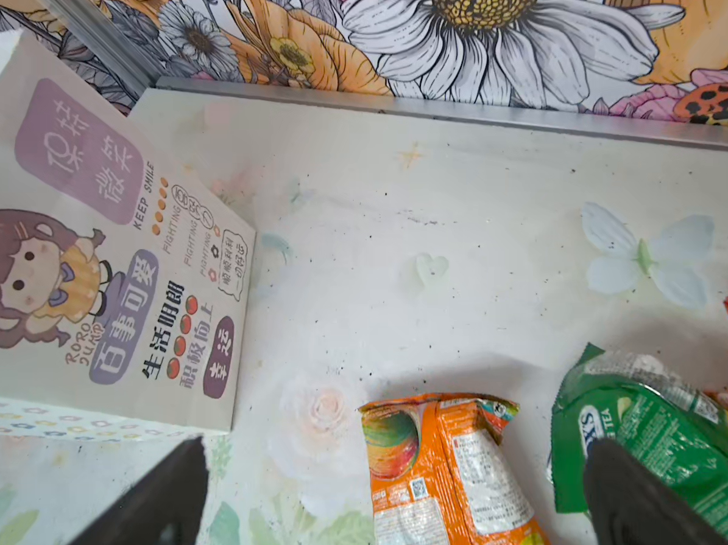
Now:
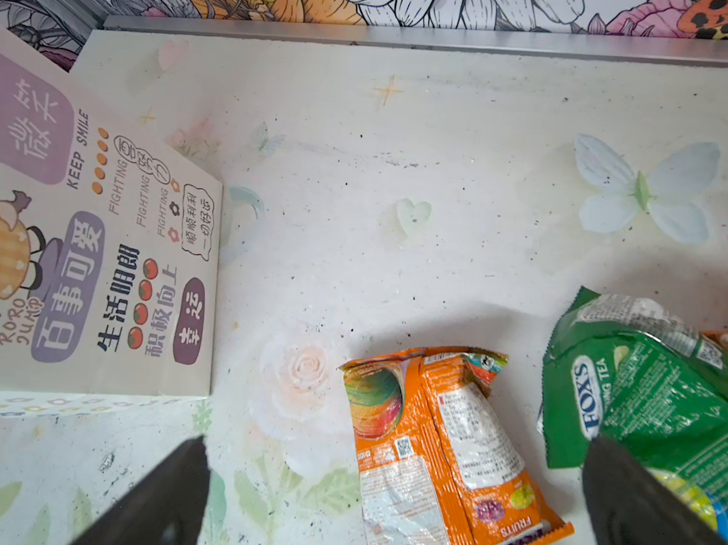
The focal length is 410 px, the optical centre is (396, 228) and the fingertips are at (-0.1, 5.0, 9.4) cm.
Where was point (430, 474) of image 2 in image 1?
[443, 517]
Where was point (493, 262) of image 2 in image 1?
[505, 316]
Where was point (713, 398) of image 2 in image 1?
[710, 450]
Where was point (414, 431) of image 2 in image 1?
[429, 473]
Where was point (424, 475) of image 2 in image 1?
[437, 518]
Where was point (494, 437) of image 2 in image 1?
[505, 482]
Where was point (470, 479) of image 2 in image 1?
[481, 523]
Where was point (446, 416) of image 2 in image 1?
[459, 459]
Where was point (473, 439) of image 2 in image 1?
[484, 483]
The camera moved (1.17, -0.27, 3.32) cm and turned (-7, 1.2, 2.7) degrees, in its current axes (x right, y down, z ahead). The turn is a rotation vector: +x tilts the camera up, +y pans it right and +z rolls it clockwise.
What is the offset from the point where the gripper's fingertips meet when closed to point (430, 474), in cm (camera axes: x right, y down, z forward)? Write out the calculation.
Same point in image 1: (443, 517)
Lens distortion: small, but non-square pixels can throw off triangulation
Depth ≈ 27.3 cm
Right of the camera ≈ 2.3 cm
Down from the camera ≈ 15.3 cm
From the fingertips = (right, down, depth) - fingertips = (2.3, 15.3, 27.3) - (-0.1, 5.0, 9.4) = (2.4, 10.3, 17.9) cm
Would closing now pinch that exact spot? no
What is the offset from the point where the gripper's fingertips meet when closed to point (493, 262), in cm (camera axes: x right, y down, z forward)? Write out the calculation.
Same point in image 1: (505, 316)
Lens distortion: small
Corrected for the turn = (505, 316) rotated by (7, -1.2, -2.7) degrees = (497, 260)
Parallax in x = 497 - 493 = 4 px, too small to triangulate
Depth ≈ 34.1 cm
Right of the camera ≈ 8.1 cm
Down from the camera ≈ 2.6 cm
From the fingertips = (right, down, depth) - fingertips = (8.1, 2.6, 34.1) - (-0.1, 5.0, 9.4) = (8.2, -2.4, 24.7) cm
Would closing now pinch that exact spot? no
